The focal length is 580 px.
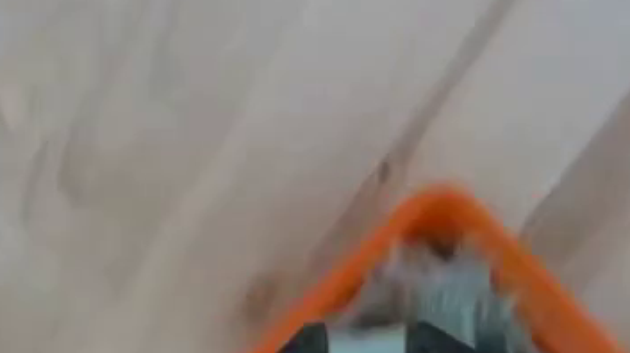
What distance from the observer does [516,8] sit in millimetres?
173

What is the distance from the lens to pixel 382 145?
0.178 meters

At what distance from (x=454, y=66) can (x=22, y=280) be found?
156 mm

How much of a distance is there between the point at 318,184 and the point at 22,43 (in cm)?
10.4

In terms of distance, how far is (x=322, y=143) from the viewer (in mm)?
179

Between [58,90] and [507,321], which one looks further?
[58,90]

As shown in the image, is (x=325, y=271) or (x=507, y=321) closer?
(x=507, y=321)

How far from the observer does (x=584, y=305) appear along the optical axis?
174 mm

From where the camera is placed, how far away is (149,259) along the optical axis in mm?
186

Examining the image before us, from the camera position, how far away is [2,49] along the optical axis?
187 mm

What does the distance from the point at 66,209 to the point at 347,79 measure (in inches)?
3.92

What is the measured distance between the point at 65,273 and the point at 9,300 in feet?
0.075

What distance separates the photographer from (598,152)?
17.2cm

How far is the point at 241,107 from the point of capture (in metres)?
0.181

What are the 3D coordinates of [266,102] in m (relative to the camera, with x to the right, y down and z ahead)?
(-0.015, -0.022, 0.180)

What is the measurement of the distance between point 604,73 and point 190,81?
0.123 m

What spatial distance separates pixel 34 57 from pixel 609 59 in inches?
6.86

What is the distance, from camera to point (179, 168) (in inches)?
7.22

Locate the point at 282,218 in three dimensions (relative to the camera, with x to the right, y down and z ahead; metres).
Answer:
(-0.010, 0.013, 0.181)

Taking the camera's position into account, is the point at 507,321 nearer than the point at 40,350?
Yes

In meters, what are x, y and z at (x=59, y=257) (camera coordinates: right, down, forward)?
(-0.085, 0.027, 0.188)
